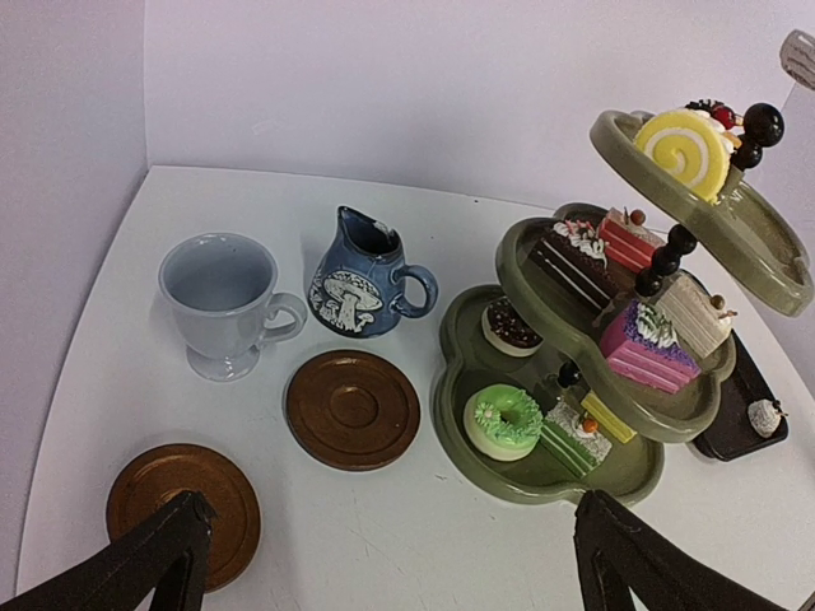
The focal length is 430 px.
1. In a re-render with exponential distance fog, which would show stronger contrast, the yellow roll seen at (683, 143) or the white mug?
the yellow roll
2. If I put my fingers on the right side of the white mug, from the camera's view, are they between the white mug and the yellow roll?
yes
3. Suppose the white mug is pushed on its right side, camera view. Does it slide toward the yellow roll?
no
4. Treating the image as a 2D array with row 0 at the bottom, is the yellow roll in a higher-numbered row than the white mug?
yes
